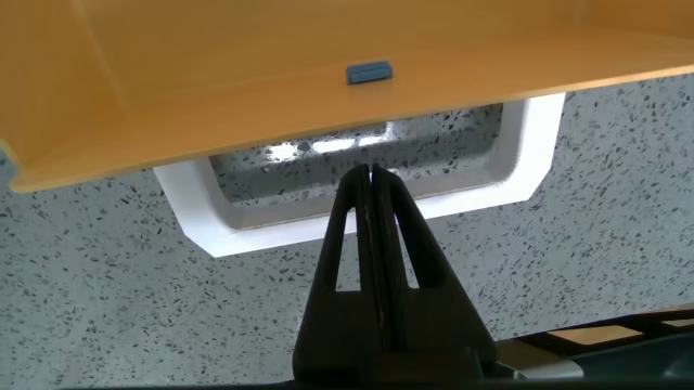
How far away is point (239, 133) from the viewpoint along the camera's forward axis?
9.2 centimetres

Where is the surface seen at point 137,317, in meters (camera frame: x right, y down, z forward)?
(-0.113, 0.069, 0.194)

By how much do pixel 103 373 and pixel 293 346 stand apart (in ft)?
0.378

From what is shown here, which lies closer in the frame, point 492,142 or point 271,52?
point 271,52

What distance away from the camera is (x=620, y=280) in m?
0.226

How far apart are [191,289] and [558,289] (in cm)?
22.4

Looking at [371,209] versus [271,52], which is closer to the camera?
[371,209]

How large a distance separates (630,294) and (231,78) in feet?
0.923

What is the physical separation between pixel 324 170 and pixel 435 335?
0.349 ft

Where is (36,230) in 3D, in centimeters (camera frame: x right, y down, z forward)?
(-14.2, 1.7, 16.2)

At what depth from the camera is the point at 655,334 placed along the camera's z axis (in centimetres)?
32.1

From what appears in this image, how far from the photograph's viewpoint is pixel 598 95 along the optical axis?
0.535 ft

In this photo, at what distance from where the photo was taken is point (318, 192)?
16.9 cm

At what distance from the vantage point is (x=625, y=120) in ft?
0.559

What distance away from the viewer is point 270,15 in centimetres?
12.9

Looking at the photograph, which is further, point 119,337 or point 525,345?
point 525,345

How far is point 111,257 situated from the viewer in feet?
0.569
